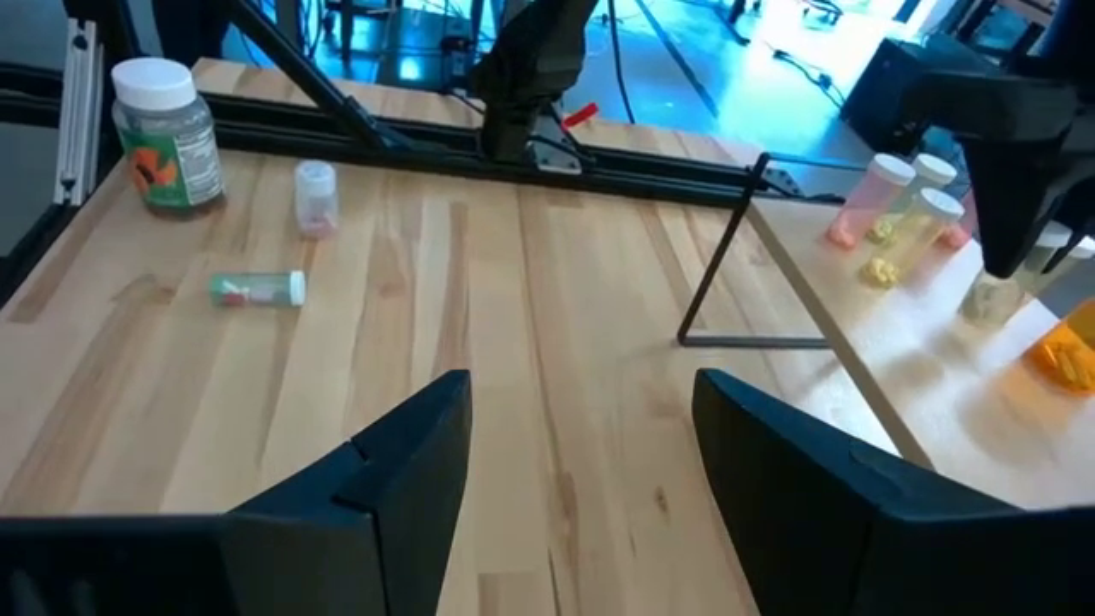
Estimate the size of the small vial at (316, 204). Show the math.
Actual size: about 6.5 cm
Edge pixels: (316, 161), (316, 236)
Size in the image = 236 - 161 = 75 px
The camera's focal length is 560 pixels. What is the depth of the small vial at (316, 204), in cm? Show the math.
Distance from the camera = focal length * actual size / size in the image = 560 * 6.5 / 75 = 48.5 cm
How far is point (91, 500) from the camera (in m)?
0.302
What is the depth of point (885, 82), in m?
2.984
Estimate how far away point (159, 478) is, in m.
0.318
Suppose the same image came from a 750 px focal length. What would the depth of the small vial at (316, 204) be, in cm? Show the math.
Distance from the camera = focal length * actual size / size in the image = 750 * 6.5 / 75 = 65.0 cm
